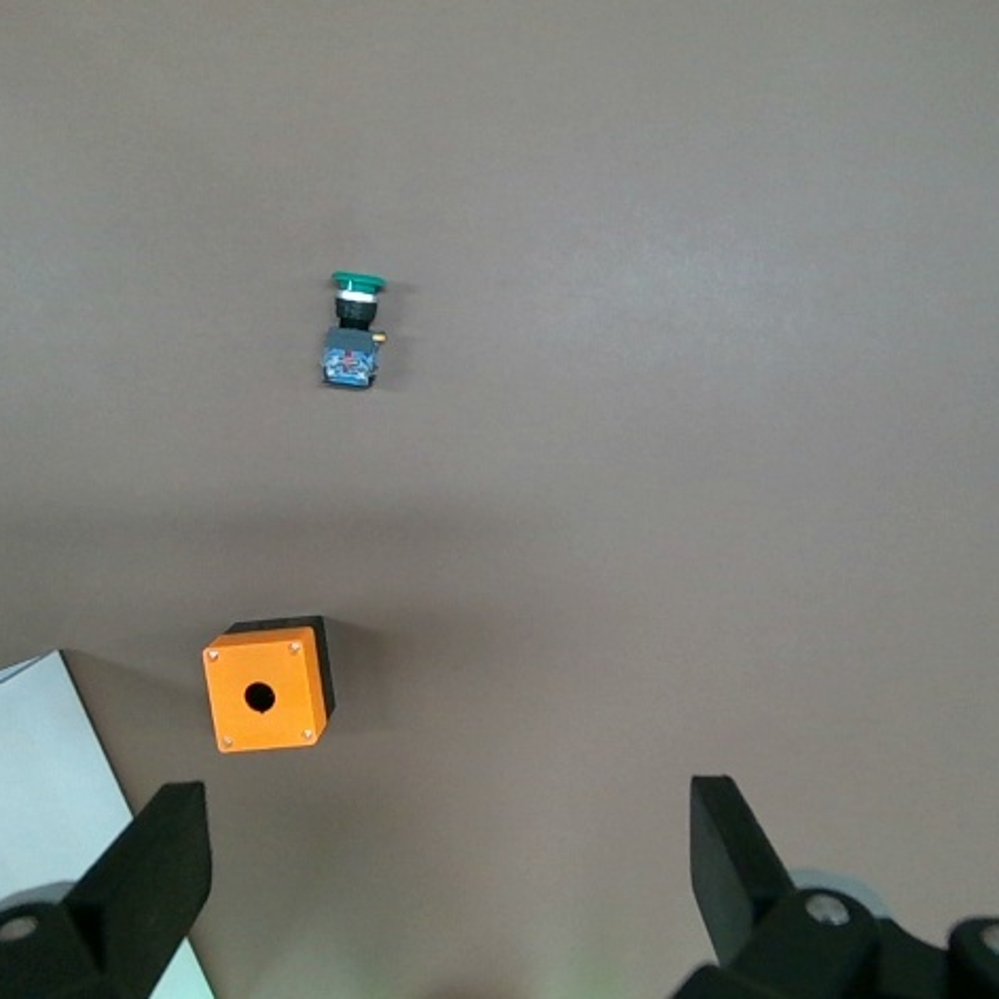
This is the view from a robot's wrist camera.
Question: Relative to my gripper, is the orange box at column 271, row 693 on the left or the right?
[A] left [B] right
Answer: A

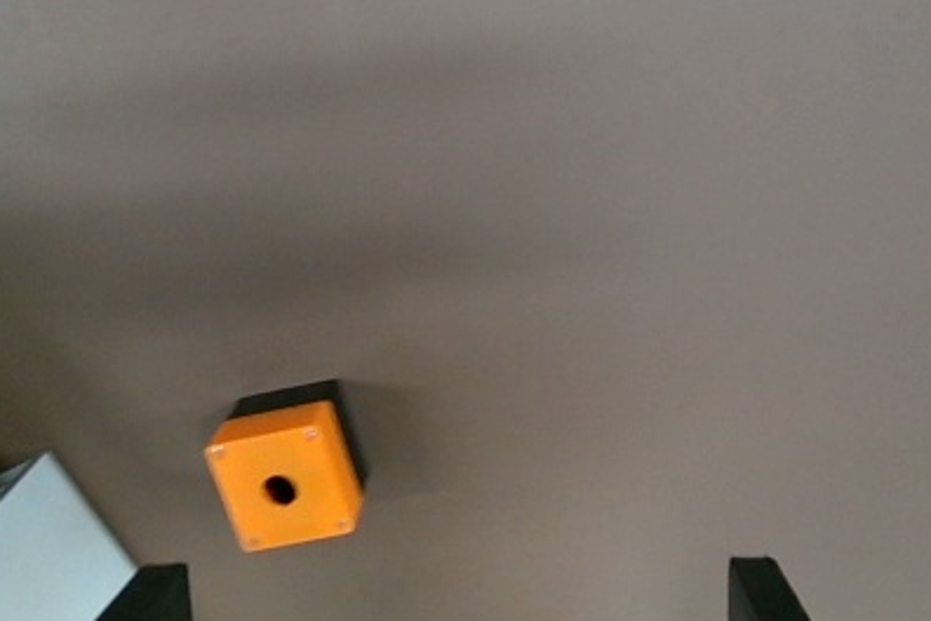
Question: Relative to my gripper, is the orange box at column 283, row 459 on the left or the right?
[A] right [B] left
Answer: B

